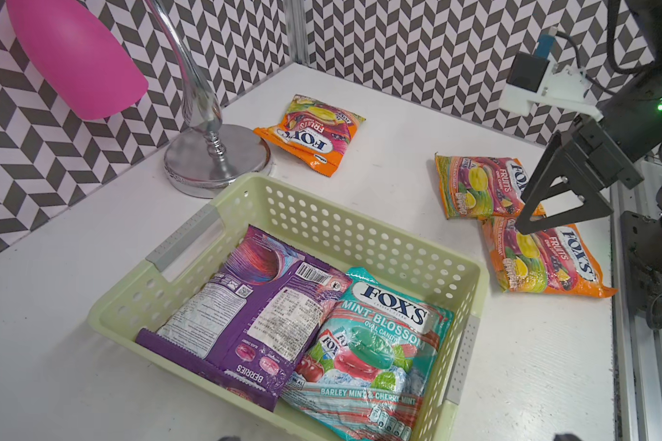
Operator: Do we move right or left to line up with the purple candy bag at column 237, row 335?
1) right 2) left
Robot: 2
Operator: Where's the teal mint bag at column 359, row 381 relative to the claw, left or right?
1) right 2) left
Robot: 2
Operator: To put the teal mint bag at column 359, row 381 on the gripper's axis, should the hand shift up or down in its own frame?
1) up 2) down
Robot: 2
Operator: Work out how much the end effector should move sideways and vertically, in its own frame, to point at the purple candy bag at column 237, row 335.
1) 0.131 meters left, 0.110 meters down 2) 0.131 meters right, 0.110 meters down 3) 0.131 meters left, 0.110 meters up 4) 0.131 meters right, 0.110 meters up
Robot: 1
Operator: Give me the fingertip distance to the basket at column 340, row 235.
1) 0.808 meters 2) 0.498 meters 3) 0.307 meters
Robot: 3
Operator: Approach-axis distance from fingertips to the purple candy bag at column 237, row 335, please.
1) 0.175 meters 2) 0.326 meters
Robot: 1
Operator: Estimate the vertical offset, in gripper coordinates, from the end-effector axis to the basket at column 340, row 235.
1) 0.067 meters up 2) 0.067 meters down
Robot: 2
